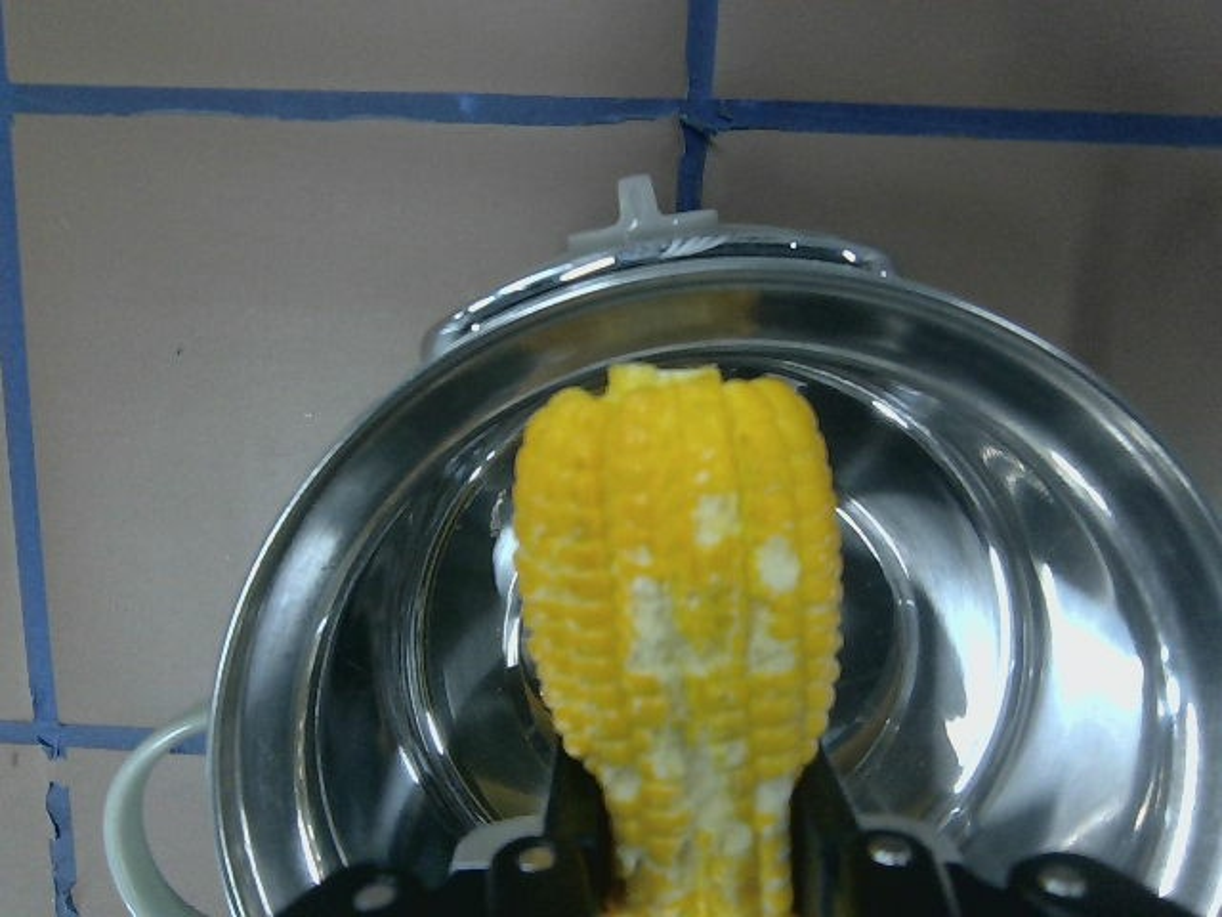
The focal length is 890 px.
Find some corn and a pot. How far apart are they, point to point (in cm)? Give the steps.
Corn: pixel (676, 562), depth ≈ 12.0 cm
Pot: pixel (1028, 698), depth ≈ 26.5 cm
Gap across the image ≈ 12.9 cm
Depth gap = 26.5 − 12.0 = 14.5 cm
Total distance = √(gap across the image² + depth gap²) = √(12.9² + 14.5²) = 19.4 cm
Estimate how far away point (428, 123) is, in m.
0.30
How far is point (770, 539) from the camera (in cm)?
12.2
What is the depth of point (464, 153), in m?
0.30
